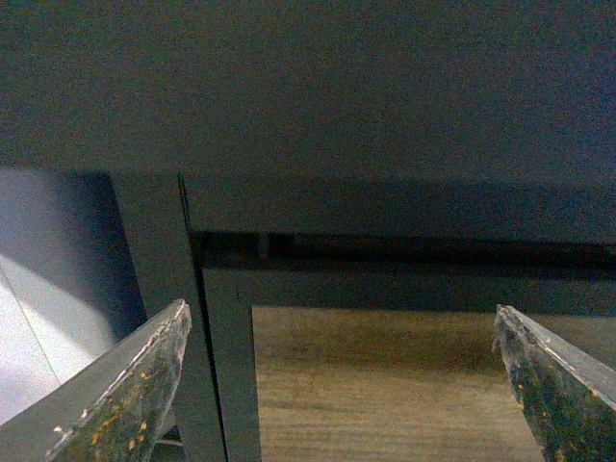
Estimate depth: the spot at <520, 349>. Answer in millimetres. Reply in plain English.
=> The depth of the spot at <520, 349> is 90 mm.
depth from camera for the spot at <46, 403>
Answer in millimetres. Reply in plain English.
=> From the viewpoint of this photo, the spot at <46, 403> is 64 mm away.
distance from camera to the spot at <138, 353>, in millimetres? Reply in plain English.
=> The camera sees the spot at <138, 353> at a depth of 76 mm.
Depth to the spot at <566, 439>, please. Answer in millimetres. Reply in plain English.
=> The range from the camera to the spot at <566, 439> is 77 mm.
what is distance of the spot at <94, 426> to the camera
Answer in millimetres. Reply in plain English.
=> The spot at <94, 426> lies at roughly 63 mm from the camera.
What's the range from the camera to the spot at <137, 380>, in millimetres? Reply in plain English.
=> Along the camera's viewing axis, the spot at <137, 380> is 75 mm out.
